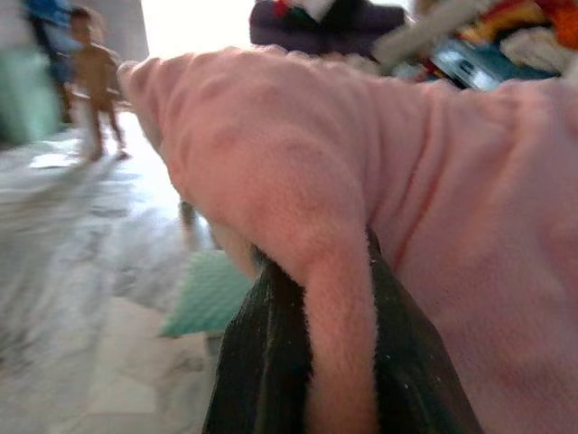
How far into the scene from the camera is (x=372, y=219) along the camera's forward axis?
0.104 m

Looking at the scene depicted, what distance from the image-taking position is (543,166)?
0.353ft

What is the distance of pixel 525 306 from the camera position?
86mm

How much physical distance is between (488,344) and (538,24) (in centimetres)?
142.5

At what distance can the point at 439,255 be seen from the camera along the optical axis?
9.7 cm

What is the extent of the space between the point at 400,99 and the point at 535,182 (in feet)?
0.162

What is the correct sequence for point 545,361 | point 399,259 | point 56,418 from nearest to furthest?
1. point 545,361
2. point 399,259
3. point 56,418

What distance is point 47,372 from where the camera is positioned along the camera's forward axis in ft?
3.247

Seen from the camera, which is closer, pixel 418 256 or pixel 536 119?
pixel 418 256

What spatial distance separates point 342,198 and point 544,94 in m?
0.111

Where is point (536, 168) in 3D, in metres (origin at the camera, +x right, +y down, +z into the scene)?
(0.071, -0.014, 0.107)

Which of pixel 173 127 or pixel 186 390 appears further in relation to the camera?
pixel 186 390

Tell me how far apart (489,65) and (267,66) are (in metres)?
1.235

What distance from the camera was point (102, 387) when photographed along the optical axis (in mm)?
960

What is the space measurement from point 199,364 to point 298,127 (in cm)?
107.1

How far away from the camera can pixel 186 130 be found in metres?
0.102

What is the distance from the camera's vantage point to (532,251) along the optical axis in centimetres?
9.4

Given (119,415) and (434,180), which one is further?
(119,415)

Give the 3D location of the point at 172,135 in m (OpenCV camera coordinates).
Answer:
(-0.039, -0.026, 0.117)

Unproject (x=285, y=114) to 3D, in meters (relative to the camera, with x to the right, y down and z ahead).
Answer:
(-0.002, -0.023, 0.084)

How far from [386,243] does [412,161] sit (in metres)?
0.028

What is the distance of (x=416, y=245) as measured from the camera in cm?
10.0

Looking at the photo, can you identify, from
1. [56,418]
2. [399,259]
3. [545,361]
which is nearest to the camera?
[545,361]
